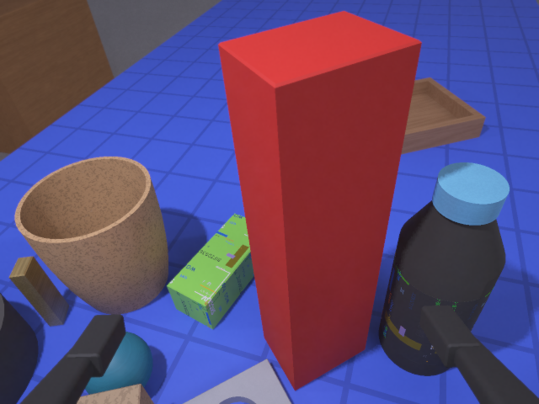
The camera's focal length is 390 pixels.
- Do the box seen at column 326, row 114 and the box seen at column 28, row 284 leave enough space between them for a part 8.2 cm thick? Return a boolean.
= true
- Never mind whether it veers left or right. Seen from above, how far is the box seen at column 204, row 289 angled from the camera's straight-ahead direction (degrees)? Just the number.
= 35
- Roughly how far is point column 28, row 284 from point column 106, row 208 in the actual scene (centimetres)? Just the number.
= 8.3
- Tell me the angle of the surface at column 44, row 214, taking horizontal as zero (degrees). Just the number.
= 88
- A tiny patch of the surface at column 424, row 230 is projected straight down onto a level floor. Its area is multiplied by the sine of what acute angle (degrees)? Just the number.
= 25
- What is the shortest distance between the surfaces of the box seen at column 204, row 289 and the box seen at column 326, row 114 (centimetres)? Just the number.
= 3.6
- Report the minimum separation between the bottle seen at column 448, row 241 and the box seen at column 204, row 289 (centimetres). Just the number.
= 10.3
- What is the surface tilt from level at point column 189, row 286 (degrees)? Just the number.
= 0
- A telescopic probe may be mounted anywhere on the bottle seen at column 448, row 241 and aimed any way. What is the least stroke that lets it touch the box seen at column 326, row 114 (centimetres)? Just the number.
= 1.2
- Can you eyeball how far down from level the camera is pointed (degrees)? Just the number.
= 42
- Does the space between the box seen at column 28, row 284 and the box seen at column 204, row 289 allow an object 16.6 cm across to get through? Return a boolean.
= false
